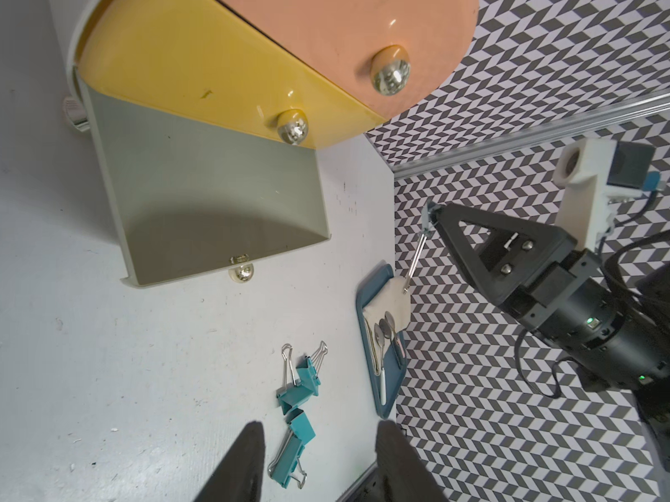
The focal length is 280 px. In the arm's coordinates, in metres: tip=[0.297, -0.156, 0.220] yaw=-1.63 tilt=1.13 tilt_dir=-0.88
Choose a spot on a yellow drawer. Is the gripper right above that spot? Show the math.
Yellow drawer: at (173, 56)
Going straight down, the gripper lands at: (73, 376)
Offset right in the image: about -0.030 m (measured in the arm's xy plane; from this camera angle, the point appears right of the landing spot)
Offset up in the image: about 0.145 m
Image right, in the arm's axes = (cos(yaw), sin(yaw)) = (cos(-1.63), sin(-1.63)) = (-0.059, -0.998)
Image up, in the arm's axes = (-sin(yaw), cos(yaw)) = (0.998, -0.059)
Move = offset right * image right + offset up * image up = -0.030 * (-0.059, -0.998) + 0.145 * (0.998, -0.059) = (0.146, 0.021) m
Target = tip + move = (0.297, -0.156) + (0.146, 0.021) = (0.443, -0.135) m
Length of the move = sqrt(0.146^2 + 0.021^2) = 0.148 m
Lined up (within 0.02 m)? 0.148 >= 0.02, so no
